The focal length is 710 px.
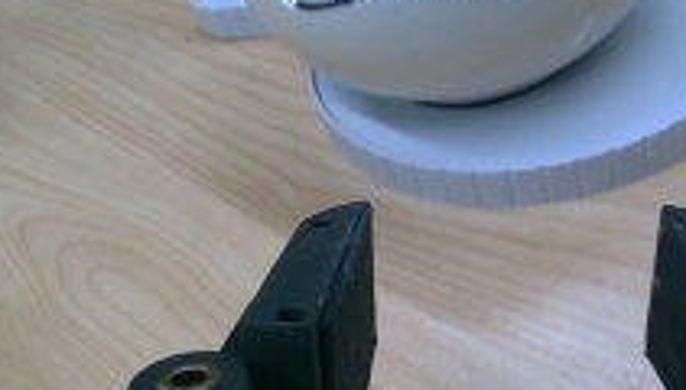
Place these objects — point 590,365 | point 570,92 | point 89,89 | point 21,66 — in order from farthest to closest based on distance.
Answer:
point 21,66 > point 89,89 > point 570,92 > point 590,365

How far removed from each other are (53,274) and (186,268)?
53 mm

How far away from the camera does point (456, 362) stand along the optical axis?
0.18 meters

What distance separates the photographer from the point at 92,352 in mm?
228

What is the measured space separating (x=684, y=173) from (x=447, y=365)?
0.09 metres

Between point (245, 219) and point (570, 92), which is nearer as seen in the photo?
point (570, 92)

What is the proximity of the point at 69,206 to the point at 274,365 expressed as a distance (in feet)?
0.76

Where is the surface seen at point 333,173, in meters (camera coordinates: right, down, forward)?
(-0.002, -0.007, 0.247)

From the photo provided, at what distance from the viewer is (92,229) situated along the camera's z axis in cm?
27.2

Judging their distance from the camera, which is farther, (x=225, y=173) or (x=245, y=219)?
(x=225, y=173)

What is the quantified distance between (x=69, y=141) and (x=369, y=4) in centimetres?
18.5

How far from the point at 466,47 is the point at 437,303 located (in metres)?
0.07

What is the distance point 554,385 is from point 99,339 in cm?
14.2

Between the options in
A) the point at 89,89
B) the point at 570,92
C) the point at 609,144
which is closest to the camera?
the point at 609,144

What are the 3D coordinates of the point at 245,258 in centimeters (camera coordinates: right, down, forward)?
(-3.0, 2.1, 23.4)

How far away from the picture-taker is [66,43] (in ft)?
1.26

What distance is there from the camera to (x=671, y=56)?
20.9 cm

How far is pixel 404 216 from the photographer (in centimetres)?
22.2

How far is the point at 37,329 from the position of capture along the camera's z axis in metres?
0.24

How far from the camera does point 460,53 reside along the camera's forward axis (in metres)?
0.18

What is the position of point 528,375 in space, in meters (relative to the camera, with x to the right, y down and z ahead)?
(0.046, 0.045, 0.170)

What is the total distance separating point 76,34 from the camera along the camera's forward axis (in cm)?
38.8
